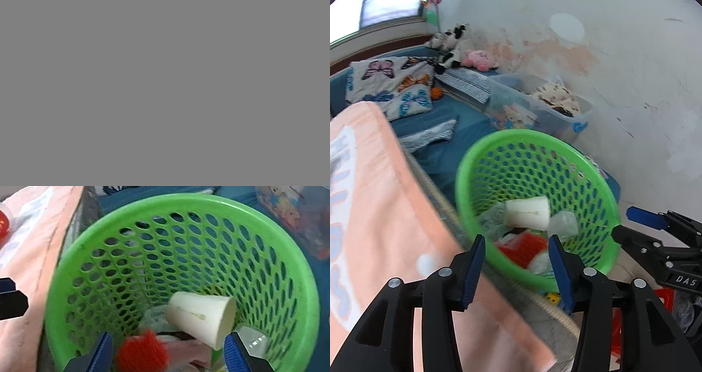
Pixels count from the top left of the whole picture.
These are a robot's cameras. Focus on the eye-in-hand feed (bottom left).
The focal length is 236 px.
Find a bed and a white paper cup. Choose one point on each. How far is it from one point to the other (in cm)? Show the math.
Bed: pixel (328, 291), depth ~ 47.7 cm
White paper cup: pixel (201, 317), depth ~ 29.9 cm
Gap across the image ~ 34.8 cm
Depth gap = 47.7 - 29.9 = 17.8 cm
Total distance = sqrt(gap across the image**2 + depth gap**2) = sqrt(34.8**2 + 17.8**2) = 39.1 cm
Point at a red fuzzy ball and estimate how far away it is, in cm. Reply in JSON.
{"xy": [142, 355], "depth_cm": 26.2}
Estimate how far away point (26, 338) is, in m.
0.210
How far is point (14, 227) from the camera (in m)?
0.414
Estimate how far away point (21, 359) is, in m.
0.192
